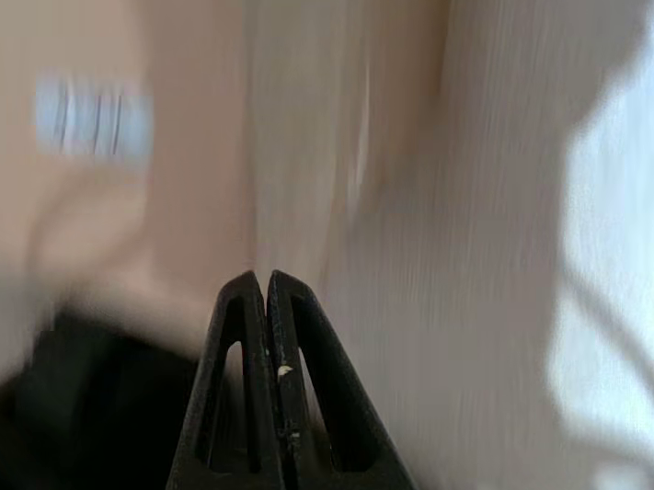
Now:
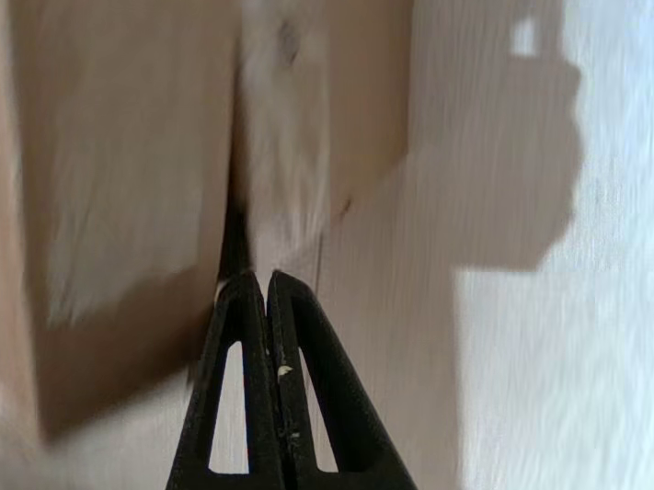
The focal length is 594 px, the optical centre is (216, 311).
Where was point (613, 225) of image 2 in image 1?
out of view
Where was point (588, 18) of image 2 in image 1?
out of view
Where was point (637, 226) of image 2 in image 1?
out of view
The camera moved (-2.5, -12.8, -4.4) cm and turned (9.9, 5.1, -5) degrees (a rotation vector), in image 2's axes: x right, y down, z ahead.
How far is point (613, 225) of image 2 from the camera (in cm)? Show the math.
Match in image 1: out of view, so can't triangulate
Depth by eye: about 20.6 cm
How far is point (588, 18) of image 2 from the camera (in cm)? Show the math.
Match in image 1: out of view, so can't triangulate
Depth by eye: about 18.4 cm
